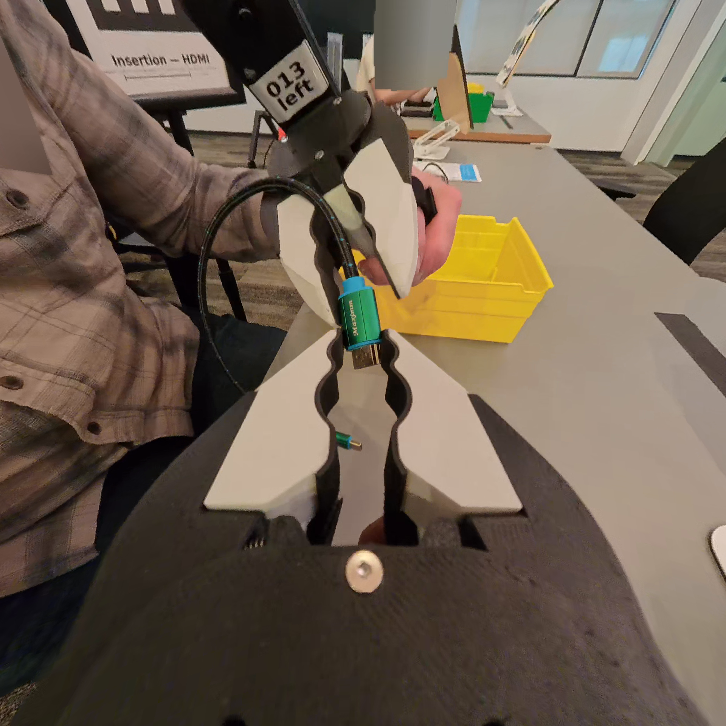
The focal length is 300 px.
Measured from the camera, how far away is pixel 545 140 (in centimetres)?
145.5

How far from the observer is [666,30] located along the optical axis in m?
3.281

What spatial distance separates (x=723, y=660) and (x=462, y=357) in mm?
324

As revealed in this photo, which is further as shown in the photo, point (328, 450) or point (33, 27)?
point (33, 27)

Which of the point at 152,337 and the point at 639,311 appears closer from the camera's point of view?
the point at 152,337

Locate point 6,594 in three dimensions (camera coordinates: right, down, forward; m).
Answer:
(-0.285, 0.186, 0.244)

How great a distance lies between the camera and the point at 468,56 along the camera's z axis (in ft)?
12.023

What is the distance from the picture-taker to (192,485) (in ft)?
0.219

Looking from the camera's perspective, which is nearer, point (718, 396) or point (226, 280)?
point (718, 396)

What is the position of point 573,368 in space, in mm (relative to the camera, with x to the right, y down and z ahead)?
(286, 7, 413)

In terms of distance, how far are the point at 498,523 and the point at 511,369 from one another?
0.390 m

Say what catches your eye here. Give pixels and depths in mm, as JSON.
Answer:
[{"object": "yellow plastic bin", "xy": [491, 298], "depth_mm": 381}, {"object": "grey table", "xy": [550, 393], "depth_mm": 382}]

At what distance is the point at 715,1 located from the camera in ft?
9.725

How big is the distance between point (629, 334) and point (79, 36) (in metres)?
0.886

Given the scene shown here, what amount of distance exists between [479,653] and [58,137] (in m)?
0.397

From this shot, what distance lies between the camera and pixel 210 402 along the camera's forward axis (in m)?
0.407

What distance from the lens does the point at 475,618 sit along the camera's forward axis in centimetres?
4.5

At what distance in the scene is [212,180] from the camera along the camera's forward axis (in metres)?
0.363
